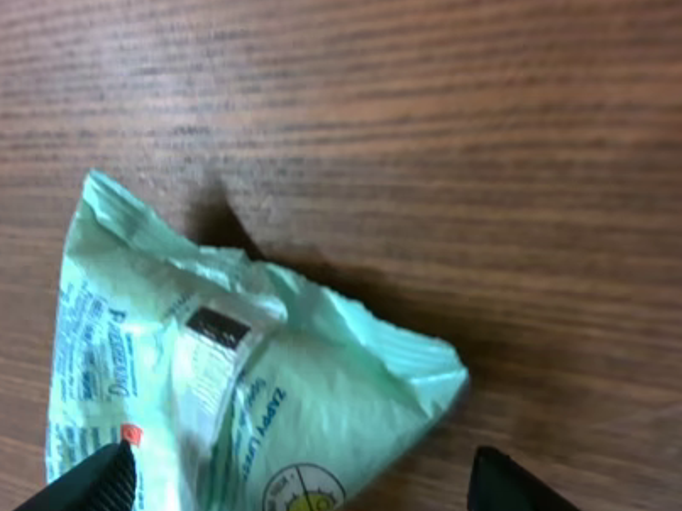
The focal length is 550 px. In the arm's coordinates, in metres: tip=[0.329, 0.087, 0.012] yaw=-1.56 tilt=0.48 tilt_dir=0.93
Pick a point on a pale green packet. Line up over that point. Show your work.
Pale green packet: at (269, 393)
Going straight down, the gripper lands at: (299, 472)
Error right in the image: about -0.002 m
Error up in the image: about 0.017 m
Image right, in the arm's axes = (cos(yaw), sin(yaw)) = (cos(-1.56), sin(-1.56)) = (0.011, -1.000)
Image up, in the arm's axes = (-sin(yaw), cos(yaw)) = (1.000, 0.011)
Move = error right * image right + error up * image up = -0.002 * (0.011, -1.000) + 0.017 * (1.000, 0.011) = (0.017, 0.002) m
Target = tip + move = (0.329, 0.087) + (0.017, 0.002) = (0.346, 0.089) m
Distance to move = sqrt(0.017^2 + 0.002^2) = 0.017 m
Already lined up (within 0.02 m)? 0.017 < 0.02, so yes
